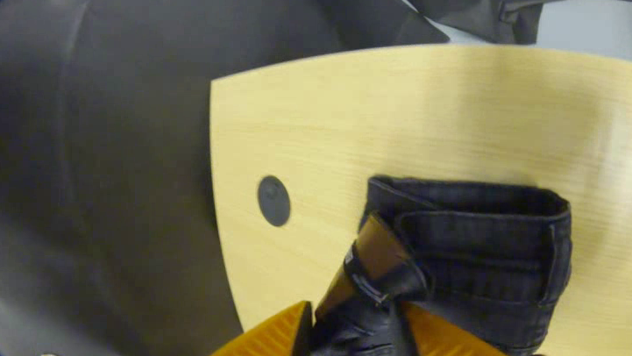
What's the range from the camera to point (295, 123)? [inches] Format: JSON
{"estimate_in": 9.5}
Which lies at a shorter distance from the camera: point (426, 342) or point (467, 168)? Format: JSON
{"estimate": "point (426, 342)"}
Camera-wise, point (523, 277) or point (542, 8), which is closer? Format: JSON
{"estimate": "point (523, 277)"}
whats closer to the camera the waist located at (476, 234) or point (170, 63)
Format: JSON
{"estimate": "waist located at (476, 234)"}
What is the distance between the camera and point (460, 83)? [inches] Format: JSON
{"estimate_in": 5.5}
